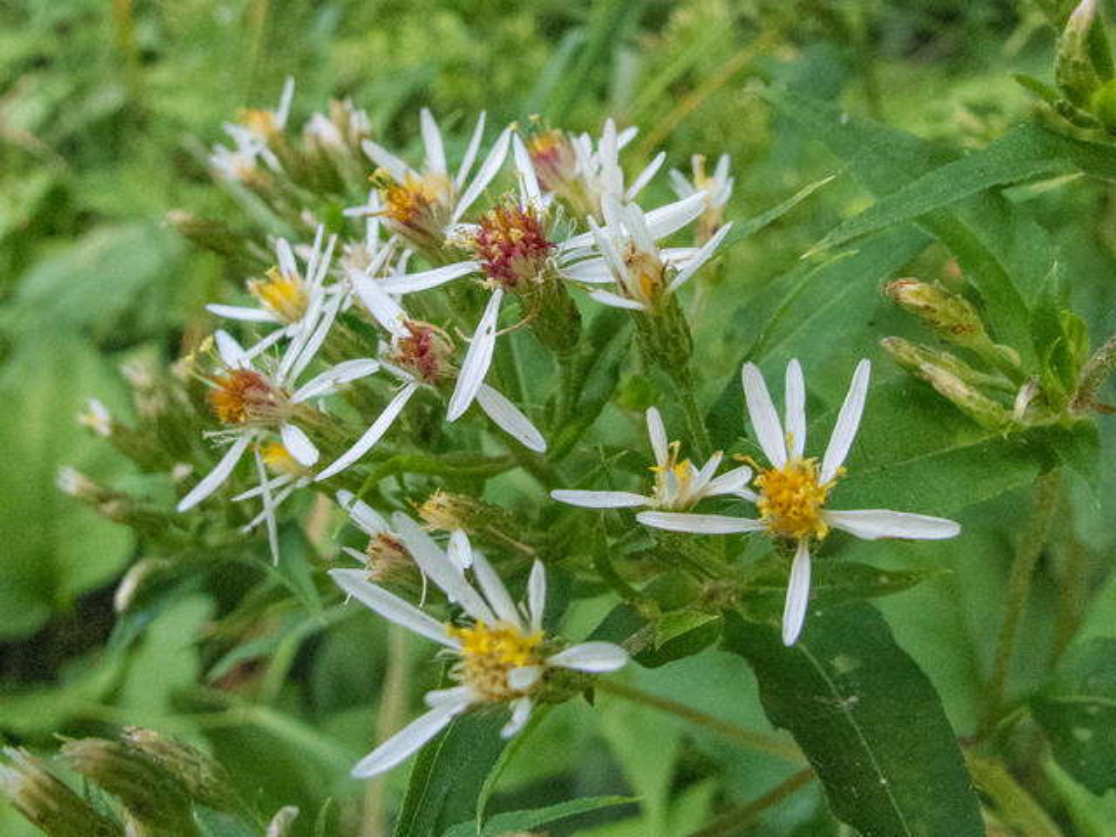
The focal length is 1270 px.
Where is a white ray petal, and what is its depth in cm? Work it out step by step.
Pixel: (890, 523)
Endpoints: (822, 517), (959, 530)
Apparent span = √((959 - 822)² + (530 - 517)²) = 138 px
True span ≈ 1.2 cm
Distance = focal length · true span / apparent span = 1270 · 1.2 / 138 = 11.0 cm
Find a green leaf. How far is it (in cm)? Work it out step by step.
Pixel: (928, 455)
Endpoints: (818, 443), (1052, 462)
Apparent span = √((1052 - 818)² + (462 - 443)²) = 235 px
True span ≈ 2.1 cm
Distance = focal length · true span / apparent span = 1270 · 2.1 / 235 = 11.3 cm
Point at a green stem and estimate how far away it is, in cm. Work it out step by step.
Pixel: (1019, 597)
Endpoints: (980, 736), (1054, 471)
Apparent span = √((1054 - 980)² + (736 - 471)²) = 275 px
True span ≈ 3.1 cm
Distance = focal length · true span / apparent span = 1270 · 3.1 / 275 = 14.3 cm
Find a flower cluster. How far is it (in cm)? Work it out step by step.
Pixel: (438, 356)
Endpoints: (180, 224), (954, 530)
Apparent span = √((954 - 180)² + (530 - 224)²) = 832 px
True span ≈ 8.4 cm
Distance = focal length · true span / apparent span = 1270 · 8.4 / 832 = 12.8 cm
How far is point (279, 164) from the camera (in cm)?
17.1
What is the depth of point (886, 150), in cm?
12.8
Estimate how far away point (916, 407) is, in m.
0.12
